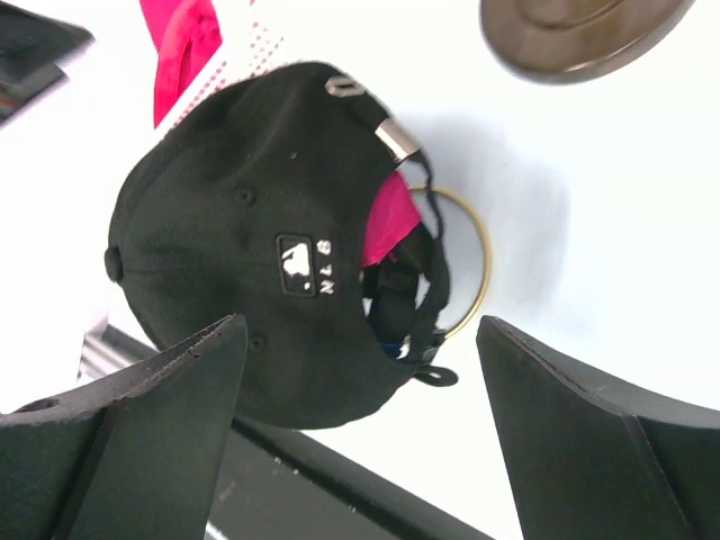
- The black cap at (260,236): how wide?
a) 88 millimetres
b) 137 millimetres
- b
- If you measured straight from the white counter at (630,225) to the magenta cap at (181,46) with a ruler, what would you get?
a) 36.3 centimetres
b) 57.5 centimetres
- b
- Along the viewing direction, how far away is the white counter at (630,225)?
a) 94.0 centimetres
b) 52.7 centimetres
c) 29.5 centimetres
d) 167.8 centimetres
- c
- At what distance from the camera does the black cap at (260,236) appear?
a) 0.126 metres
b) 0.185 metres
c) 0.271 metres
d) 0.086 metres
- b
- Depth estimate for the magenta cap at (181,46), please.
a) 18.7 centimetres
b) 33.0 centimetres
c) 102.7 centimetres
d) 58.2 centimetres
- d
